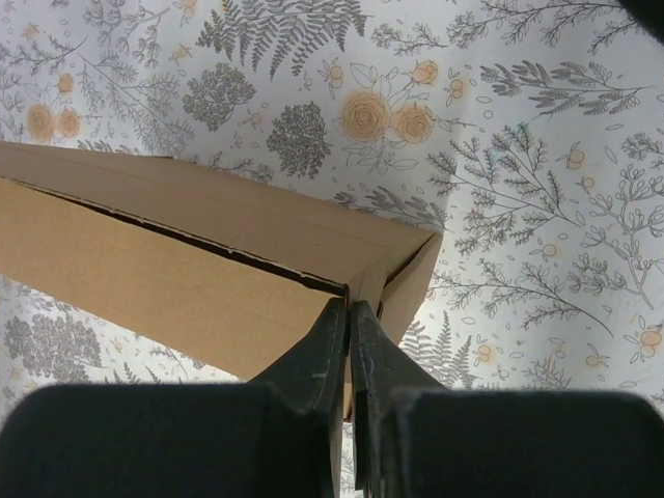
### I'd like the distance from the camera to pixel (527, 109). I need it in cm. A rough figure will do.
32 centimeters

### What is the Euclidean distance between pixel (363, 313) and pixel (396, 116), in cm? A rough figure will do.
26 centimeters

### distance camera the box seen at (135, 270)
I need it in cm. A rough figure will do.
22 centimeters

